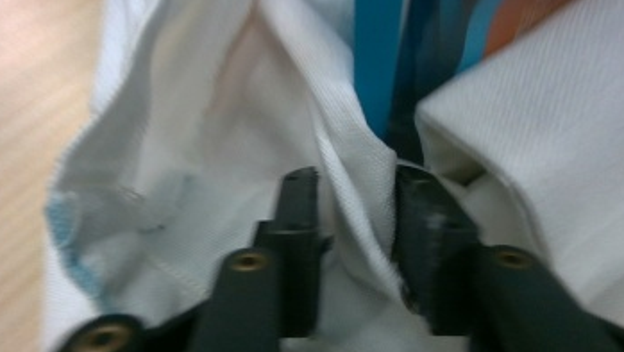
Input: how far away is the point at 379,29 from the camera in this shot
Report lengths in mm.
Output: 72 mm.
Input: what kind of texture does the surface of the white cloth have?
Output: fine ribbed weave
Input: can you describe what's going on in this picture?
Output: a black two-jawed gripper is closed around a fold of white cloth. something shiny with blue and orange on it is tucked behind the cloth at the top, and a light tan surface shows on the left. the whole shot is close up and a bit blurry.
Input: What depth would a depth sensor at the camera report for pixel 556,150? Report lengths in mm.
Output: 85 mm.
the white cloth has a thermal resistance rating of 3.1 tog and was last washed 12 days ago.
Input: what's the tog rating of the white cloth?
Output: the white cloth is rated at 3.1 tog.
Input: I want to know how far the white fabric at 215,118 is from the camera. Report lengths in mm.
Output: 143 mm.
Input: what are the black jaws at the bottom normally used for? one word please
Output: gripping
